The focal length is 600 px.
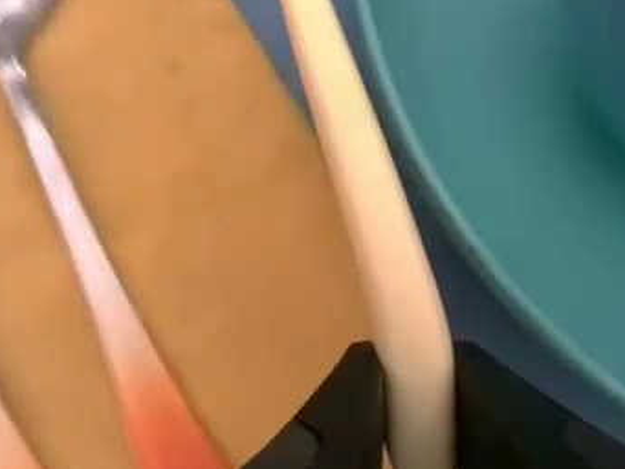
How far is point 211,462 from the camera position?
4.57 inches

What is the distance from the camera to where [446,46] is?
157 mm

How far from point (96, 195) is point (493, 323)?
96 mm

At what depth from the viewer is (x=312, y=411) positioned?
0.077 metres

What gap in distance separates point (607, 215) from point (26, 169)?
0.451ft

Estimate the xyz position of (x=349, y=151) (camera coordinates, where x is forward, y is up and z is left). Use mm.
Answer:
(105, 15, -7)

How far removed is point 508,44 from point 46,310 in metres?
0.132

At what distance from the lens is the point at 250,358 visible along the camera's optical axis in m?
0.124

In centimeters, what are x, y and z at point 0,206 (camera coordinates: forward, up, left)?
(12.5, 0.6, 6.3)

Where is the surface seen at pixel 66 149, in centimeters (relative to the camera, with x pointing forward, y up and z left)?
(13.1, 1.8, 5.2)

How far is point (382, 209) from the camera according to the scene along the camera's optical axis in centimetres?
9.9

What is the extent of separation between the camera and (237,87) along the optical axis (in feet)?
0.473

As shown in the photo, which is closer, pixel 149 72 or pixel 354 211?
pixel 354 211

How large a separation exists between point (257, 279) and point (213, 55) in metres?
0.056

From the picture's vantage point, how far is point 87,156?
5.16 inches

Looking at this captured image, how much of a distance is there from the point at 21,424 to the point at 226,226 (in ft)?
0.181

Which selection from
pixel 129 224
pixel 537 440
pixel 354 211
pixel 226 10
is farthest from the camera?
pixel 226 10

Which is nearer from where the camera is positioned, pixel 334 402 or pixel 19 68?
pixel 334 402

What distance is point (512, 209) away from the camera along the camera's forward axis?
145 mm

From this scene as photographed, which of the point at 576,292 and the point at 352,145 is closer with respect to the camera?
the point at 352,145

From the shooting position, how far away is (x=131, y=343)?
0.396ft

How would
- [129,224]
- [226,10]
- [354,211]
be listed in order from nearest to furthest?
[354,211] < [129,224] < [226,10]

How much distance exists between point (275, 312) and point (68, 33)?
7.9 centimetres
